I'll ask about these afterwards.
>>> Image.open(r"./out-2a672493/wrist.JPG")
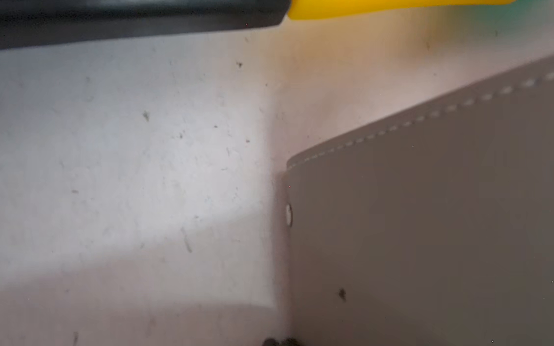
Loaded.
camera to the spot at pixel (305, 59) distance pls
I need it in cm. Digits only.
12.6
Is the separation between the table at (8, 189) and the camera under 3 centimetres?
No
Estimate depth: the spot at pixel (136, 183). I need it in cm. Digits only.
9.4
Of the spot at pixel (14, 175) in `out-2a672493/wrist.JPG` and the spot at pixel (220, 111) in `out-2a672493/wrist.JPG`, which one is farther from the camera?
spot at pixel (220, 111) in `out-2a672493/wrist.JPG`
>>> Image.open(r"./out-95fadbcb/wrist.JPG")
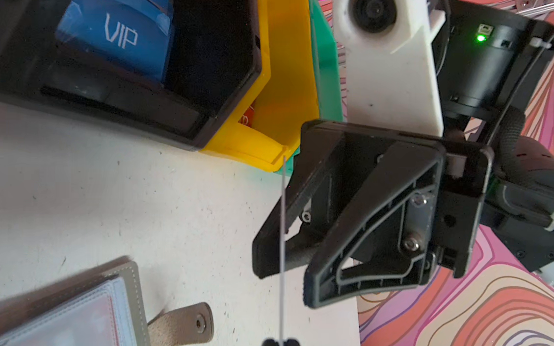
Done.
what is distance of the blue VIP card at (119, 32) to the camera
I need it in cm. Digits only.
17.9
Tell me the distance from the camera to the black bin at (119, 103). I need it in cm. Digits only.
15.5
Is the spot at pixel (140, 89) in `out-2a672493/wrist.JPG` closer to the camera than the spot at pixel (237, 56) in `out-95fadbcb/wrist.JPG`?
Yes
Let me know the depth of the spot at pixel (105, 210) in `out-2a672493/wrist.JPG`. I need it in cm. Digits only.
9.0
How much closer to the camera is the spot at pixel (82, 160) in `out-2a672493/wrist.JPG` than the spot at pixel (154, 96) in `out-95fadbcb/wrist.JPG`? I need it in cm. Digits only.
7.7
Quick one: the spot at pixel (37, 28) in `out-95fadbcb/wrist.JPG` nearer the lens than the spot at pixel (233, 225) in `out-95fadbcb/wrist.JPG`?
Yes
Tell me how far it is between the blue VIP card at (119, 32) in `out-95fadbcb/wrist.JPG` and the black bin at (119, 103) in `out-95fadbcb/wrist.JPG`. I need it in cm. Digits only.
4.9
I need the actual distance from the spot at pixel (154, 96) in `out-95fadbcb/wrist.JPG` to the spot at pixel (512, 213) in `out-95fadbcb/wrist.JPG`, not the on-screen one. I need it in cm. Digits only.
22.6
